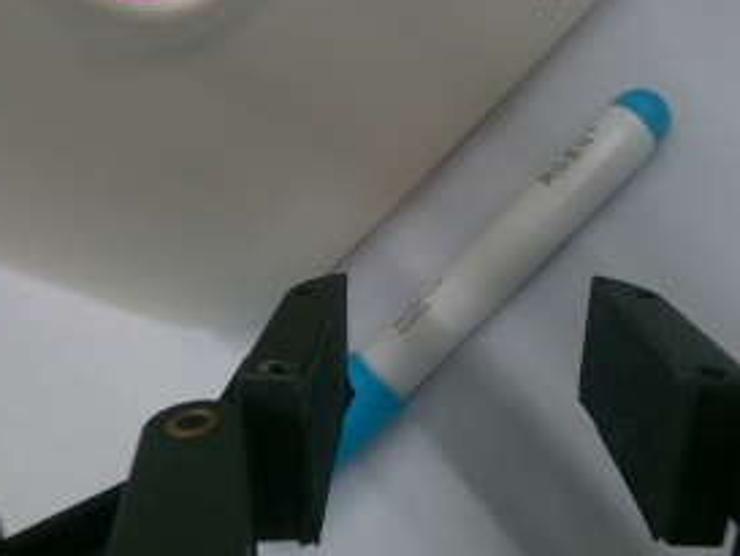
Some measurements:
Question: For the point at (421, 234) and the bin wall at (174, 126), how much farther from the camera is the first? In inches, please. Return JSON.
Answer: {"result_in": 2.6}

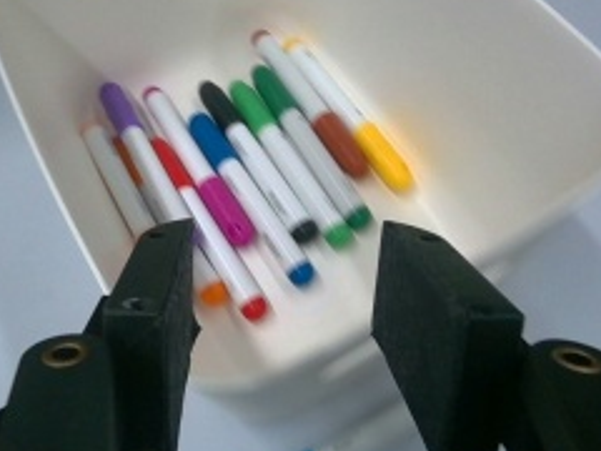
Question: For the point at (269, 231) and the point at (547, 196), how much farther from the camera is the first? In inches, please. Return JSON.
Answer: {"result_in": 2.4}

